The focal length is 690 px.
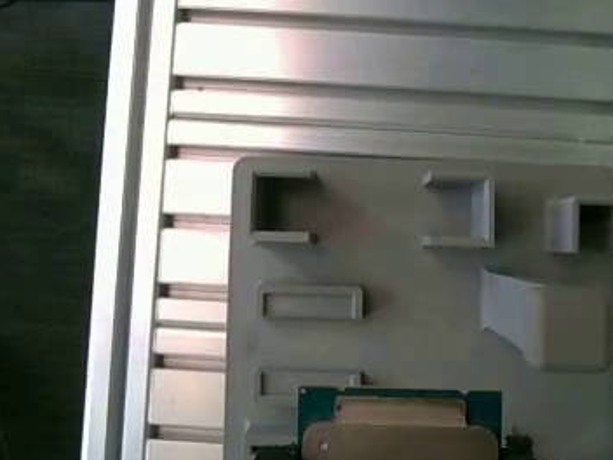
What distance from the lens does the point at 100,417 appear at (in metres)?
0.41

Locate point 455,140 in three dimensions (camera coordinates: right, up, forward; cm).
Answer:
(8.6, 5.2, 39.2)

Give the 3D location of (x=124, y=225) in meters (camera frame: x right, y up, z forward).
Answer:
(-0.104, 0.003, 0.406)

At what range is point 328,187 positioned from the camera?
39.0 cm

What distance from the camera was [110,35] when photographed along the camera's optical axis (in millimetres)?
1303

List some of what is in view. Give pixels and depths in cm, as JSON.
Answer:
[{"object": "grey fixture", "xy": [410, 274], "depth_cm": 38.6}]

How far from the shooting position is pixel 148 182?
405 millimetres

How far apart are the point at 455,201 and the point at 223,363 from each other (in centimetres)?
16.0

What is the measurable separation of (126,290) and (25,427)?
3.355 feet

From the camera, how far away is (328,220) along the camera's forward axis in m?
0.39

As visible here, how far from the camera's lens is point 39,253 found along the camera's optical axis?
1.30 meters

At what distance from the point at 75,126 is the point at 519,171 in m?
1.08

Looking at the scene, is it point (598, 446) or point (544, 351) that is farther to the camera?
point (598, 446)

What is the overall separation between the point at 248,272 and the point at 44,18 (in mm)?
1114

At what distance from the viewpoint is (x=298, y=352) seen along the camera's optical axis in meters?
0.39

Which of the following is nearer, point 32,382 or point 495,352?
point 495,352

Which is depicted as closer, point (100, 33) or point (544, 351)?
point (544, 351)

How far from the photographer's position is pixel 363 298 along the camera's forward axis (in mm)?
386
